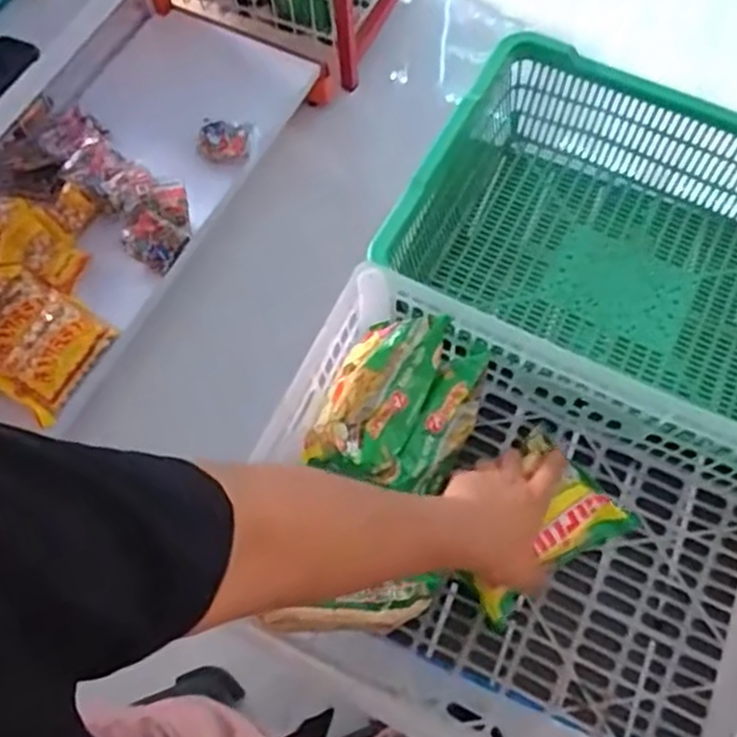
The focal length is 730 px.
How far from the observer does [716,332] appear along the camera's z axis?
0.758 m

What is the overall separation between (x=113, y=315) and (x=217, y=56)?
0.532m

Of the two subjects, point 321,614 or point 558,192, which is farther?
point 558,192

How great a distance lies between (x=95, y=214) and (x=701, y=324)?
0.886m

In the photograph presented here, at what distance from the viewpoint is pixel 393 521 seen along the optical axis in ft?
1.528

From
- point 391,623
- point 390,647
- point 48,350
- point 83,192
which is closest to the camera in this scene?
point 391,623

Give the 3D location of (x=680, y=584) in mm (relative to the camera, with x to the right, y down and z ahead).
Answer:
(279, 193, 655)

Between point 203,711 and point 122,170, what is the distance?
86.3 centimetres

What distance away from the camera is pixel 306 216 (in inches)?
83.67

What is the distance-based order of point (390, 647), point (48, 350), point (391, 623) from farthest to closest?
point (48, 350), point (390, 647), point (391, 623)

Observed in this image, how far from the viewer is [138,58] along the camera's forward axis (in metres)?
1.318

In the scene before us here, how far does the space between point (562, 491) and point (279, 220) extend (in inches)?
64.67

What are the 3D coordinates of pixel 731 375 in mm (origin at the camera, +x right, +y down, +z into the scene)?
(366, 7, 739)

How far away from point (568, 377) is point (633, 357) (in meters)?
0.165

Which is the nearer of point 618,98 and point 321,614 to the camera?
point 321,614

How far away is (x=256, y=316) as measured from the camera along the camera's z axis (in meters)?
2.211

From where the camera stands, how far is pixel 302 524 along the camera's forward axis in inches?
16.21

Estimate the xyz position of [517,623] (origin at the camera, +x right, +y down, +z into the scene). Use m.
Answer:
(0.132, 0.224, 0.646)

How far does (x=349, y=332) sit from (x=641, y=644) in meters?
0.373

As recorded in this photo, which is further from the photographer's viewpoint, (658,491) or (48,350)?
(48,350)

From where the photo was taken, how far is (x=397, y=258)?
2.360 feet

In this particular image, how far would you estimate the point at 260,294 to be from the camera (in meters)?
2.209

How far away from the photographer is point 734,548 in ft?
2.167
